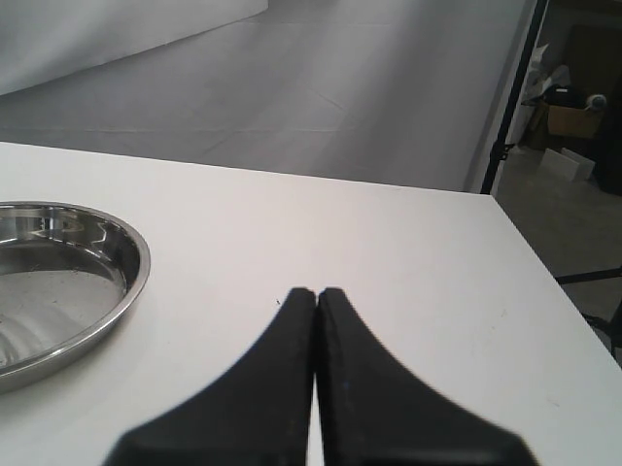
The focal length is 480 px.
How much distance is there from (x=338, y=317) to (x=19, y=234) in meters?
0.426

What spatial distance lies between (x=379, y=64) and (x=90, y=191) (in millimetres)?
646

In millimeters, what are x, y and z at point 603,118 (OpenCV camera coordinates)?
(1872, -606, 3088)

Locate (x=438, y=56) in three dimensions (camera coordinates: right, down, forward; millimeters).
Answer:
(265, -323, 991)

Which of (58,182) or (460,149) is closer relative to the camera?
(58,182)

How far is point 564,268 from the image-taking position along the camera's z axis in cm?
194.8

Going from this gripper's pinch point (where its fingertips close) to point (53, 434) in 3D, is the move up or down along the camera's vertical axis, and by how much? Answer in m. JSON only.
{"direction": "down", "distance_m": 0.097}

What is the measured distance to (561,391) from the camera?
372 millimetres

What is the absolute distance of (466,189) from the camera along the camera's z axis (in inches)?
44.49

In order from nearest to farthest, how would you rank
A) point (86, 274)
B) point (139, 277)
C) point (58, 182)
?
1. point (139, 277)
2. point (86, 274)
3. point (58, 182)

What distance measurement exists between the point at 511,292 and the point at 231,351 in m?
0.290

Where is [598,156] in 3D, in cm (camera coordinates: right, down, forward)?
(180.6, -35.7, 303.0)

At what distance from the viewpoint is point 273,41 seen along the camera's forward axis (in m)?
0.985

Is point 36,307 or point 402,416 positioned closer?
point 402,416

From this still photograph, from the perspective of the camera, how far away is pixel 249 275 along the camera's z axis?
0.456 m

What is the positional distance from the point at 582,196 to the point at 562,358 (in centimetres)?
271.2

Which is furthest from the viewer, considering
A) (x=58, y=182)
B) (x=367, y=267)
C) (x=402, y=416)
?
(x=58, y=182)

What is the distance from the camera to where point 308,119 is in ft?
3.394

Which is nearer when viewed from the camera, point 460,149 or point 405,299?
point 405,299

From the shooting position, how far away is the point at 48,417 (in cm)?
29.5

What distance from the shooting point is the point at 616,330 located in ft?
3.747

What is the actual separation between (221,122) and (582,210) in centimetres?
225.2

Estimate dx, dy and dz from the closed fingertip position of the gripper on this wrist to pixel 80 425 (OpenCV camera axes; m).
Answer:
(-0.141, 0.095, 0.174)

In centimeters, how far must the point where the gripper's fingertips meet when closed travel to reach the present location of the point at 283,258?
37.1

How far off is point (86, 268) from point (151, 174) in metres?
0.232

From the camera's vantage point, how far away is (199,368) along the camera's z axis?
0.346 m

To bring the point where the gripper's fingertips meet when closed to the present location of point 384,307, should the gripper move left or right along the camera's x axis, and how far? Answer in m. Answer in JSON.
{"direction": "right", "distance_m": 0.067}
